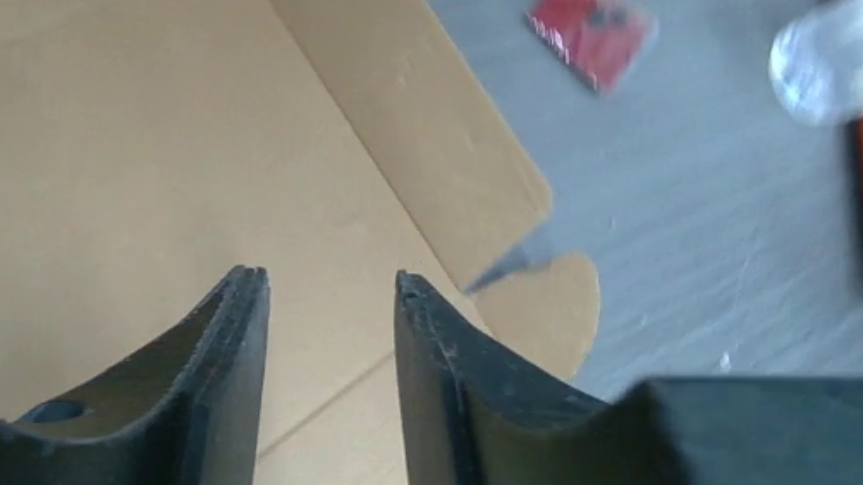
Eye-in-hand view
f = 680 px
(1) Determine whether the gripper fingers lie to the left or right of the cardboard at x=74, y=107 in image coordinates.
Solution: Right.
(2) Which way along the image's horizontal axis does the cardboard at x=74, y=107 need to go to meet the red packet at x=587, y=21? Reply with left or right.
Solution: Right.
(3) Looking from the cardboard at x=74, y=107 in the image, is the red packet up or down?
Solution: Up.
